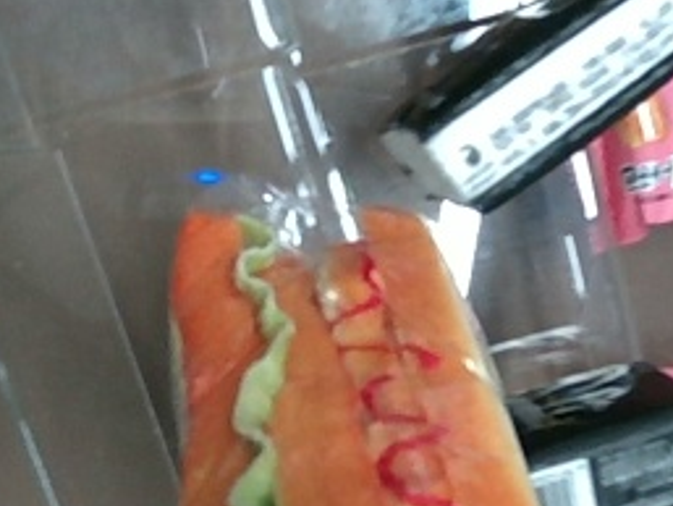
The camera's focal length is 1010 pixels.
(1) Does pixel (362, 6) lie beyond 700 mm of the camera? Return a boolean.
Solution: false
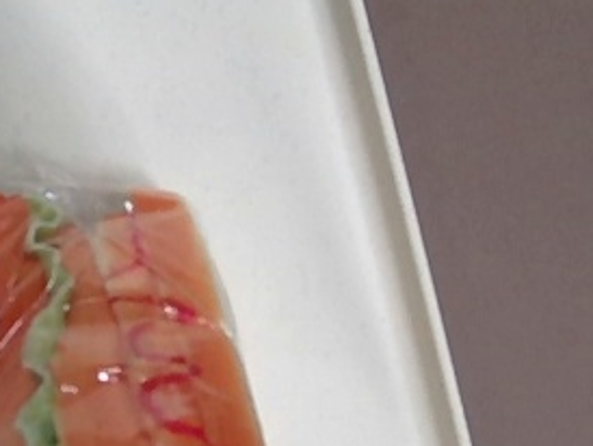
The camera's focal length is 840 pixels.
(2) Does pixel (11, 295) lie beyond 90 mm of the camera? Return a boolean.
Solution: true
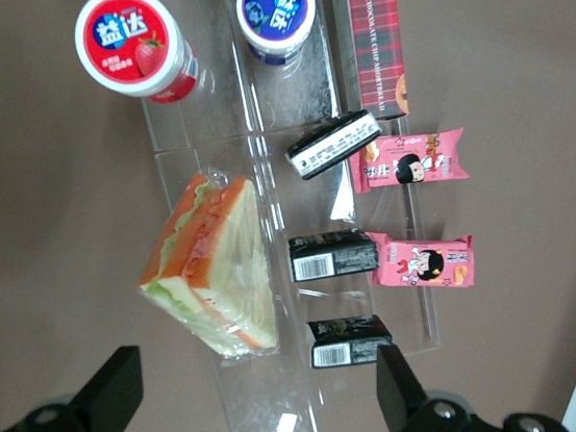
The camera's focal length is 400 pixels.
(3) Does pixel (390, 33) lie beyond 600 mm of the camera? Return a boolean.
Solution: false
